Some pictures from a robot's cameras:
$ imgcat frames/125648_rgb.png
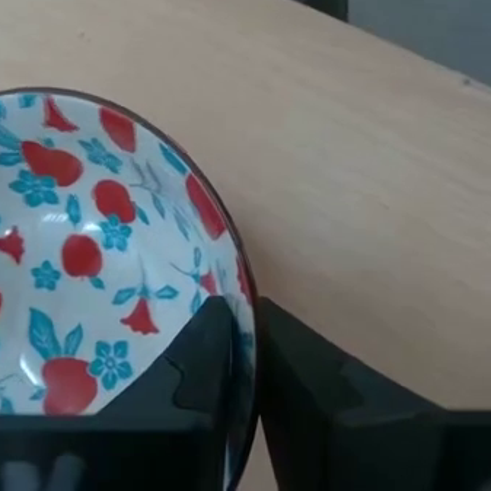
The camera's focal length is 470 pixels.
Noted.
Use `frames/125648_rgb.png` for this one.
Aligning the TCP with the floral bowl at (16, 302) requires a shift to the left.
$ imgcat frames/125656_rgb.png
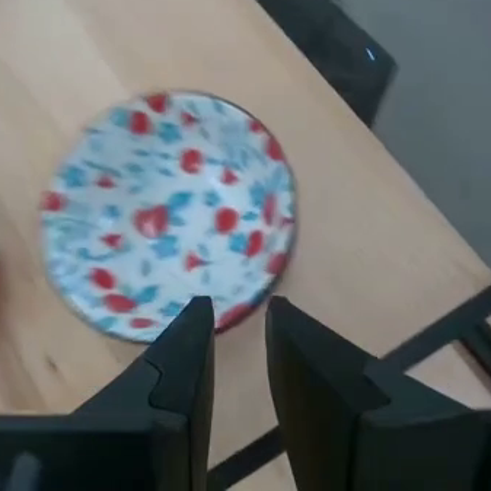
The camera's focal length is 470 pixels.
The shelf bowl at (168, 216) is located six inches from the end effector's fingertips.
